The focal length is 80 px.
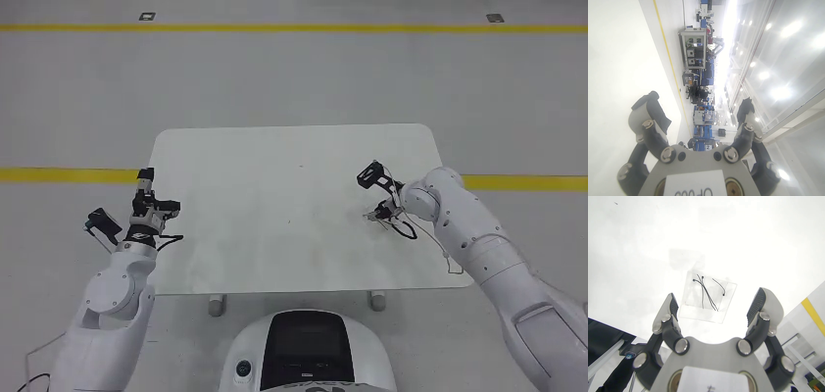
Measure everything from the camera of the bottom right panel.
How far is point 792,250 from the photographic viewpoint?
190 millimetres

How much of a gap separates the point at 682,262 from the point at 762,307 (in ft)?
0.524

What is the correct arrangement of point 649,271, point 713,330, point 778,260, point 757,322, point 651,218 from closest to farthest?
point 757,322 < point 651,218 < point 649,271 < point 778,260 < point 713,330

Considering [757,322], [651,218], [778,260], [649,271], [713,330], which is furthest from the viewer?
[713,330]

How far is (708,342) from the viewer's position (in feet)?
0.816

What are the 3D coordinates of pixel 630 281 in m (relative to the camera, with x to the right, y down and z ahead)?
(-0.169, -0.012, 0.169)

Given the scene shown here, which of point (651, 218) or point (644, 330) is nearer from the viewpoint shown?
point (651, 218)

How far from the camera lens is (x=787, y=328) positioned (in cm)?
123.4

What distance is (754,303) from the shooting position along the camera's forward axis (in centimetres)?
9.6

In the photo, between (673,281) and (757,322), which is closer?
(757,322)

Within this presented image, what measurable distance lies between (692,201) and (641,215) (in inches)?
3.45

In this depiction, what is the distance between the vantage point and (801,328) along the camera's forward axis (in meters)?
1.273

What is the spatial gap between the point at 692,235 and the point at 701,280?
89mm

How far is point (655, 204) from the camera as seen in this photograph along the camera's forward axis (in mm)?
136

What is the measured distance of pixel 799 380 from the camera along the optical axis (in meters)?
1.693

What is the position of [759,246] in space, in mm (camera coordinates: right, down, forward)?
(99, -88, 179)

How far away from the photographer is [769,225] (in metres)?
0.168

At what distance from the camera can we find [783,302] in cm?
23.5

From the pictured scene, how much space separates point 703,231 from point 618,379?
1.156 metres

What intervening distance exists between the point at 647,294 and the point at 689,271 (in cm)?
10.7

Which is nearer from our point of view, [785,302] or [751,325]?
[751,325]

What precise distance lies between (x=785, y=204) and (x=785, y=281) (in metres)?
0.160

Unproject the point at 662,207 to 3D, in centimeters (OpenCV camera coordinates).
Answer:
(-8.6, -13.4, 13.9)
